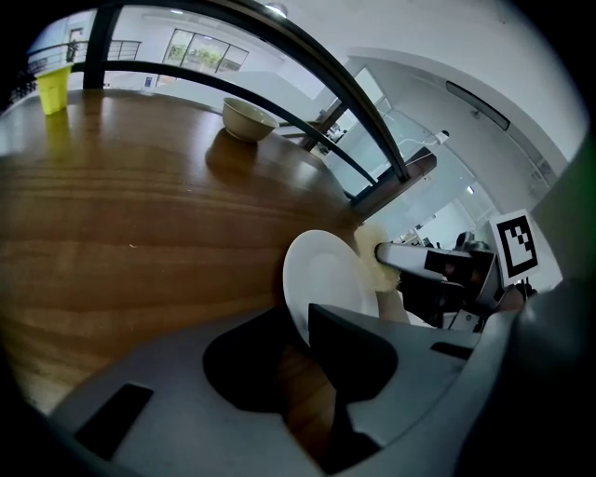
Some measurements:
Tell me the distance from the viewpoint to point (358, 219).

about 35 centimetres

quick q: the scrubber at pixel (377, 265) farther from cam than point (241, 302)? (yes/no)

yes

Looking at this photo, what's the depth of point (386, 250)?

about 15 centimetres

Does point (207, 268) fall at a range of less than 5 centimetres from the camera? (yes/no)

no

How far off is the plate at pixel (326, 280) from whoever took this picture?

about 15 centimetres

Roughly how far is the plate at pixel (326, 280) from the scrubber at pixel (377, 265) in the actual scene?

about 7 centimetres

